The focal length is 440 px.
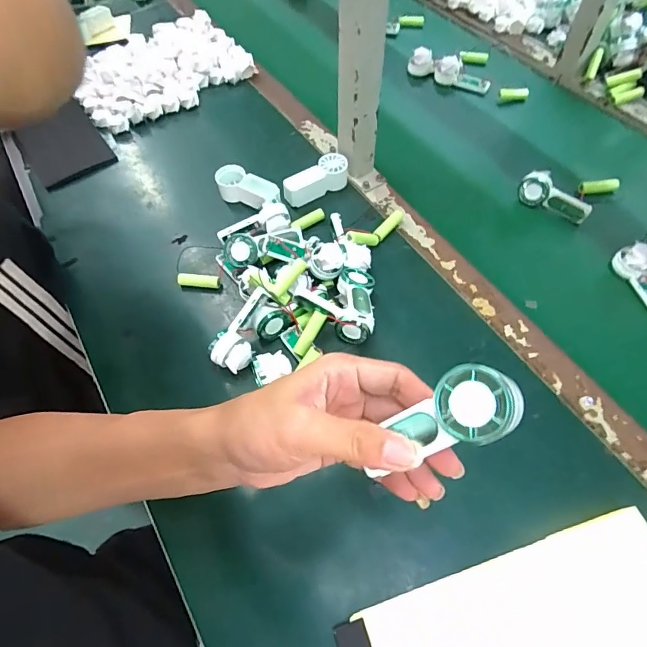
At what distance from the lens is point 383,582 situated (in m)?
0.37

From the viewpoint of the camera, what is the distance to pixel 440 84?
0.77 m

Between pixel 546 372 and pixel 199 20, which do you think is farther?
pixel 199 20

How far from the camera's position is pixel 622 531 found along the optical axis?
37.5 centimetres

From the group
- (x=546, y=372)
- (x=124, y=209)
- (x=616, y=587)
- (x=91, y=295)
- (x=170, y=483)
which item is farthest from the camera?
(x=124, y=209)

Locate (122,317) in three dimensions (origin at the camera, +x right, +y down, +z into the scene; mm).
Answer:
(-244, -7, 529)

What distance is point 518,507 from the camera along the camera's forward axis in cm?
39.5

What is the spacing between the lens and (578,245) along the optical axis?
0.58 metres

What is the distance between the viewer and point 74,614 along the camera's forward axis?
0.30 meters

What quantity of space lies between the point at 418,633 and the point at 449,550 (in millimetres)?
68

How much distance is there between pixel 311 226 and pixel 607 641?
0.51m

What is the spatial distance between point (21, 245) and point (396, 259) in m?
0.43

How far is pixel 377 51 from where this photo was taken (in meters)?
0.50

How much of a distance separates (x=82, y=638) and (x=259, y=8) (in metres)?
1.31

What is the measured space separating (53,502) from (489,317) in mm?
458

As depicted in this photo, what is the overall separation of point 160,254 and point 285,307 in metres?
0.21

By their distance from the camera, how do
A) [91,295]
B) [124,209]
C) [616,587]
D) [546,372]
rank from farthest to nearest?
[124,209], [91,295], [546,372], [616,587]

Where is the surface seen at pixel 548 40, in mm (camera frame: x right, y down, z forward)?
(415, -522, 806)

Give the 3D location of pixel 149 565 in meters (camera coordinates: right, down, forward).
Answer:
(-0.168, 0.234, 0.419)

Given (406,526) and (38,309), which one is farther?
(38,309)

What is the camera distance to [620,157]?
862 millimetres

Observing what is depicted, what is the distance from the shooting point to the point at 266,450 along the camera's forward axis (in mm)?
241

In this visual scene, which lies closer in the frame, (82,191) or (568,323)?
(568,323)
